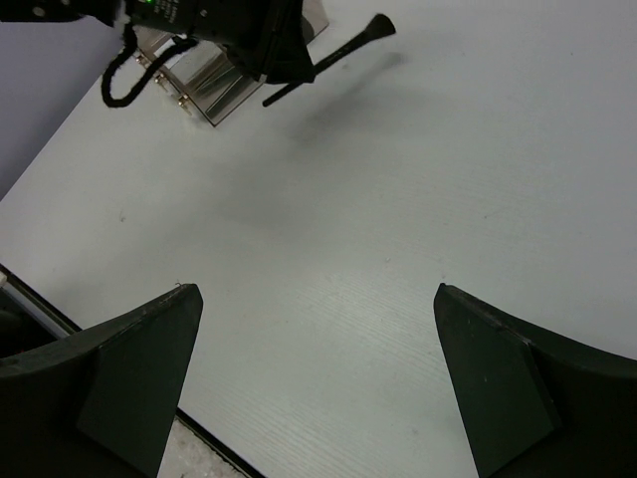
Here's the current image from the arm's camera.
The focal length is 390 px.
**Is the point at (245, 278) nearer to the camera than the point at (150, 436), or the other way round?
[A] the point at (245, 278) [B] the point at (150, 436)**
B

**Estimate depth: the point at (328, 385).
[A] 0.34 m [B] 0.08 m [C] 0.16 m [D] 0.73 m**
A

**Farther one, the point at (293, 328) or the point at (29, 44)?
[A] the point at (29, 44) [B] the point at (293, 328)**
A

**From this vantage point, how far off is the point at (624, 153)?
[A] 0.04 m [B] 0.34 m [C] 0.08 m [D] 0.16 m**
B

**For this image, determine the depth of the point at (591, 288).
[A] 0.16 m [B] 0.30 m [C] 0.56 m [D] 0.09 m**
B

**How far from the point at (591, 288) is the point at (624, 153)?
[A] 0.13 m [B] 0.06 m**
A

